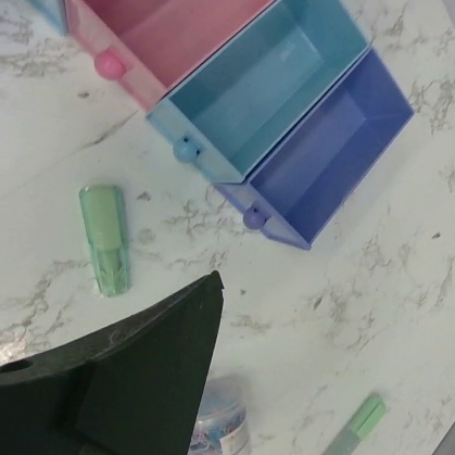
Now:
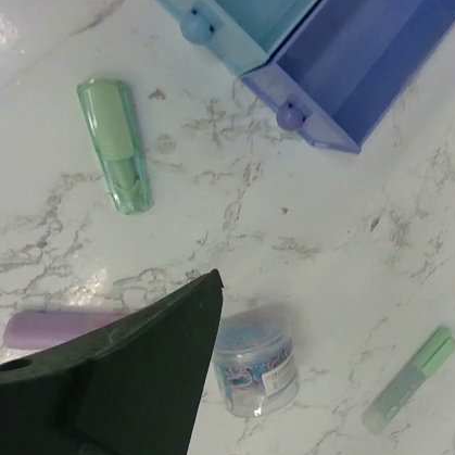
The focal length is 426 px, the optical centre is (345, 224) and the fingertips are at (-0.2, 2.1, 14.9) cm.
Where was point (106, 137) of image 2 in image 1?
[99, 232]
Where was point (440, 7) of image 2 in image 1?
[374, 133]
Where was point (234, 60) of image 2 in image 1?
[210, 173]
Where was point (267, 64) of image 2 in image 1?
[243, 182]
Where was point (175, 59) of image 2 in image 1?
[161, 168]
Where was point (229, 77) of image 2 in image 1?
[204, 183]
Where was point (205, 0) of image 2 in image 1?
[193, 131]
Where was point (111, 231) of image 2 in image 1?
[91, 311]
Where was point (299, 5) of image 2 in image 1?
[264, 136]
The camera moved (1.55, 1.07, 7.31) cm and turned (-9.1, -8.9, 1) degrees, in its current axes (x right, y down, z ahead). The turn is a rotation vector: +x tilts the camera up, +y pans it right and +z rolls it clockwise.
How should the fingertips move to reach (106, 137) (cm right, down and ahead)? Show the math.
Same point in image 1: (99, 232)
Lens distortion: small
Without the rotation = (99, 232) rotated by (9.1, 8.9, -1) degrees = (179, 169)
Shift in x = 179 - 106 = 73 px
Pixels from centre = 179 - 345 = -166 px
Depth = (focal length × move right - pixels from centre × move ahead) / shift = (426 × 1.55 - (-166) × 7.31) / 73 = (660.3 - (-1213.46)) / 73 = 1873.76 / 73 = 25.7 cm
Right of the camera ≈ -14.6 cm
Down from the camera ≈ -5.3 cm
From the fingertips = (right, down, depth) - fingertips = (-14.6, -5.3, 25.7) - (-0.2, 2.1, 14.9) = (-14.4, -7.4, 10.8) cm
Between the fingers? no
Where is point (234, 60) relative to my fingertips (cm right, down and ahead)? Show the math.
Same point in image 1: (210, 173)
Lens distortion: small
Without the rotation = (210, 173) rotated by (9.1, 8.9, -1) degrees = (276, 107)
Shift in y = 107 - 60 = 47 px
Pixels from centre = 107 - 224 = -117 px
Depth = (focal length × move down - pixels from centre × move ahead) / shift = (426 × 1.07 - (-117) × 7.31) / 47 = (455.82 - (-855.27)) / 47 = 1311.09 / 47 = 27.9 cm
Right of the camera = (x - centre x) × depth / focal length = (234 - 345) × 27.9 / 426 = -7.3 cm
Down from the camera = (y - centre y) × depth / focal length = (60 - 224) × 27.9 / 426 = -10.7 cm
From the fingertips = (right, down, depth) - fingertips = (-7.3, -10.7, 27.9) - (-0.2, 2.1, 14.9) = (-7.1, -12.8, 13.0) cm
Between the fingers? no
